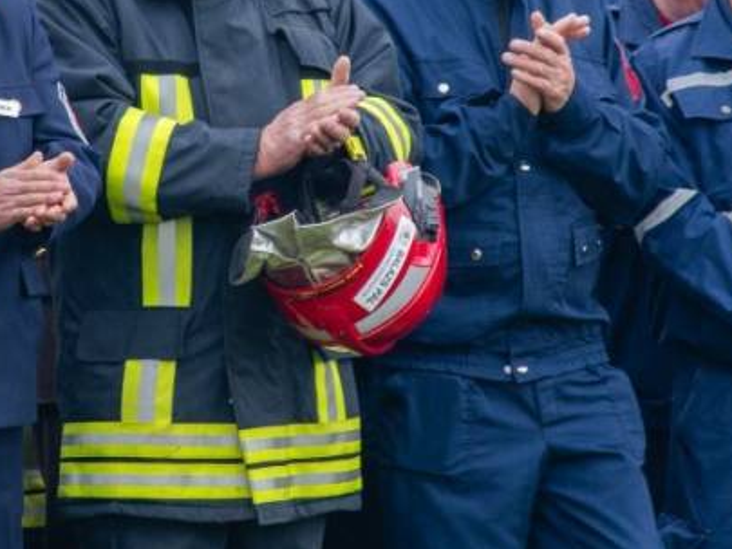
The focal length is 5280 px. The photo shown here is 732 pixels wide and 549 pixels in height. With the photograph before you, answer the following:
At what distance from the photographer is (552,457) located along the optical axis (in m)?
12.2

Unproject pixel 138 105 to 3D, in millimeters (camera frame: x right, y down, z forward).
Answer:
(-505, -375, 11700)

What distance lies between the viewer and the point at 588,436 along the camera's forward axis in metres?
12.2

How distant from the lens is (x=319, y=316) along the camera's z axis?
1129cm

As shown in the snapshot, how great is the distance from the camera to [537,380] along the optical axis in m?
12.2

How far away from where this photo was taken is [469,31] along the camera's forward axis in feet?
41.7

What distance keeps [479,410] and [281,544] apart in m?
0.75

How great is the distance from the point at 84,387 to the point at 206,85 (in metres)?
0.77

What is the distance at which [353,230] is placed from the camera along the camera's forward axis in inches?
438

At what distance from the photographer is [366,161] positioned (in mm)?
11475

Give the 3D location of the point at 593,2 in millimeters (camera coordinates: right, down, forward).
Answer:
(564, -673, 13059)

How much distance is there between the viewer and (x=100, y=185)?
11.3m

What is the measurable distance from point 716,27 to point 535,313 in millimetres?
1320

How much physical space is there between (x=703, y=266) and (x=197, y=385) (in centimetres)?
163

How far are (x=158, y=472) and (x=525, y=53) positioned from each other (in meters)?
1.38

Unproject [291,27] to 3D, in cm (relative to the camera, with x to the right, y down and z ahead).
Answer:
(-17, -56, 1193)

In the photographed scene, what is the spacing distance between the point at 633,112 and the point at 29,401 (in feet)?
6.43

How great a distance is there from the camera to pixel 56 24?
11.8 meters
